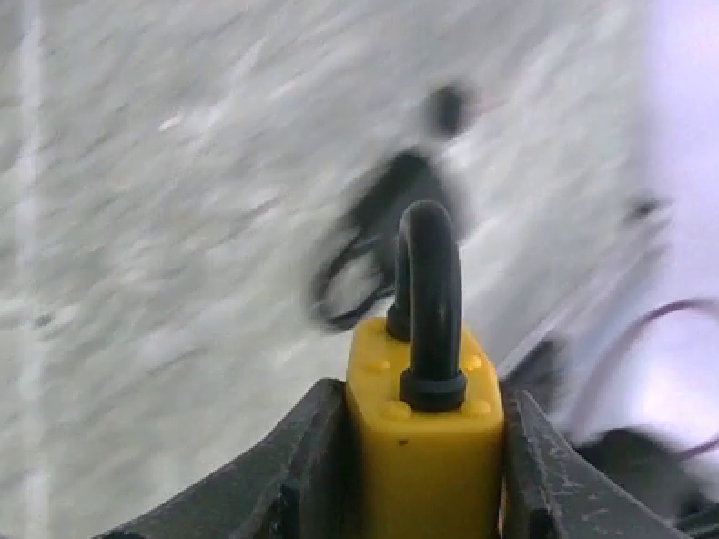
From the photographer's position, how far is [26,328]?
26.8 centimetres

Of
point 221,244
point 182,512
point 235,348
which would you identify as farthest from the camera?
point 235,348

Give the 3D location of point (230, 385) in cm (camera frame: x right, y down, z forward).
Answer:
(-5.4, 5.0, 34.4)

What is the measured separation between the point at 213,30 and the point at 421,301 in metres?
0.195

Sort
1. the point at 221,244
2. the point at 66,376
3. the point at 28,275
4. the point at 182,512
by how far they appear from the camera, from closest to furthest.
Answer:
1. the point at 182,512
2. the point at 28,275
3. the point at 66,376
4. the point at 221,244

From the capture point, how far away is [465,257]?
18.13 inches

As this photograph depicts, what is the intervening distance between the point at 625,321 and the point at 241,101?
1.639 feet

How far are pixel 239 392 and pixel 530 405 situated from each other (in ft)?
0.783

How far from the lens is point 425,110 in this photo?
39.2cm

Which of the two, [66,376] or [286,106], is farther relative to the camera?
[286,106]

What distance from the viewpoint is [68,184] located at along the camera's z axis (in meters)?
0.265

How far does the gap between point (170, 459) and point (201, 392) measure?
3.0 cm

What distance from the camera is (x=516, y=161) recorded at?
473mm

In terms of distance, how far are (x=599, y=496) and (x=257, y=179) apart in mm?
253

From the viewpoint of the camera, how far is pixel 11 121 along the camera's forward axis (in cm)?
24.6

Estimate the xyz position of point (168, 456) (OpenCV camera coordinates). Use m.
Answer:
(-0.077, 0.076, 0.329)

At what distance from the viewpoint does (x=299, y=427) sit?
4.67 inches

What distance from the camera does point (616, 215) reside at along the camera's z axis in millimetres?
621

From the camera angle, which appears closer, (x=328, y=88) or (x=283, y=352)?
(x=328, y=88)

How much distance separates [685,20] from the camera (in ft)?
1.902

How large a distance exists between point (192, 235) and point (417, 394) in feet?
0.654

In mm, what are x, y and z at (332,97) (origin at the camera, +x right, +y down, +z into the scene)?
(-10, -72, 341)

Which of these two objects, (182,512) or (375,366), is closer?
(182,512)
